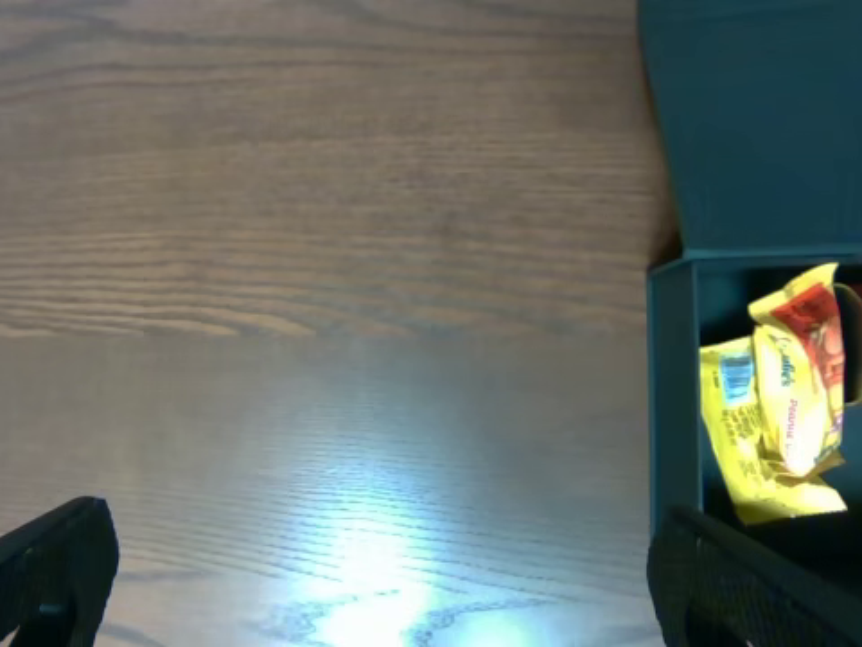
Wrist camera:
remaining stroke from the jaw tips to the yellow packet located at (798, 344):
197 millimetres.
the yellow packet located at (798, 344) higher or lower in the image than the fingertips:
Higher.
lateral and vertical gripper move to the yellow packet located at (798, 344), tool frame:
221 millimetres to the right and 70 millimetres down.
